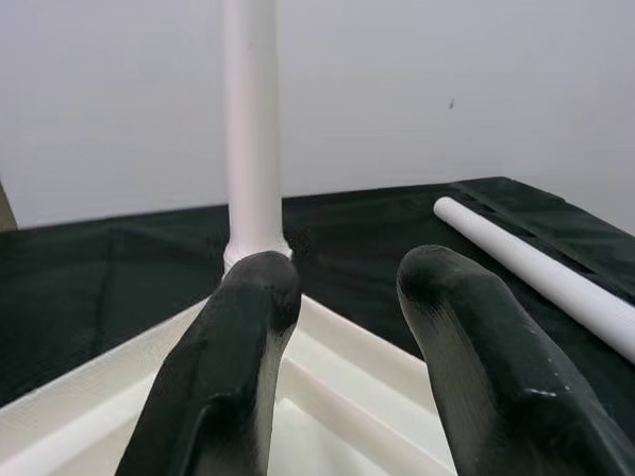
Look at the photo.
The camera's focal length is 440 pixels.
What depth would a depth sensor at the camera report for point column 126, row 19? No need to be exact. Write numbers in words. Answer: fifteen inches
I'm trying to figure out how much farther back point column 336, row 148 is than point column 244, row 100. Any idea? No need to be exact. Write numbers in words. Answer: ten inches
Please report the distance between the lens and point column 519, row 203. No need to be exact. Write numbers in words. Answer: twenty-one inches
